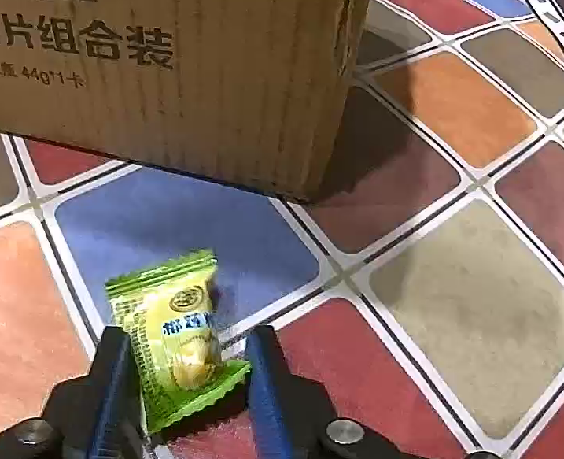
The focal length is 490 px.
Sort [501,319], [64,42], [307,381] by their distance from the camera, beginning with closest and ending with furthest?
[307,381] < [64,42] < [501,319]

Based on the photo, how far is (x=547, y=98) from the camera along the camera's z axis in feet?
0.778

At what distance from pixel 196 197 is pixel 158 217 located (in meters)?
0.015

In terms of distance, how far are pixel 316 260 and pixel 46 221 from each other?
9.0cm

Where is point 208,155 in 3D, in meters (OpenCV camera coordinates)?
(-0.023, -0.024, 0.155)

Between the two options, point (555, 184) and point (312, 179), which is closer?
point (312, 179)

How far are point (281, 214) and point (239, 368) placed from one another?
61 mm

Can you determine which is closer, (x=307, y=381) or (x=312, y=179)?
(x=307, y=381)

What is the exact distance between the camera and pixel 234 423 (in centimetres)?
11.9

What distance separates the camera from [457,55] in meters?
0.247

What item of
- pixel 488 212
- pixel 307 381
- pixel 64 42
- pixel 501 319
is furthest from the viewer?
pixel 488 212

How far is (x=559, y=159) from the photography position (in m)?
0.206

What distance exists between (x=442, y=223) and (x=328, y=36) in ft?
0.287

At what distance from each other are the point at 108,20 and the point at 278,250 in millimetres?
86

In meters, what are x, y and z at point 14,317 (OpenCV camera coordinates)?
(-0.078, 0.027, 0.126)

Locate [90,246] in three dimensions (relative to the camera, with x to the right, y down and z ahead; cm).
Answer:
(-6.0, 0.6, 14.5)

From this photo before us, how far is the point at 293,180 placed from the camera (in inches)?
6.16

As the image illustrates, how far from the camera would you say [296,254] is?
0.154 m

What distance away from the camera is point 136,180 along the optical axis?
16.4 centimetres

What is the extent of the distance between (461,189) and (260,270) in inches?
3.52

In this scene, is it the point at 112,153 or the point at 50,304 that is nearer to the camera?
the point at 50,304

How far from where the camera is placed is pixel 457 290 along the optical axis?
0.505 ft

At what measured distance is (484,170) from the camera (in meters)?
0.192
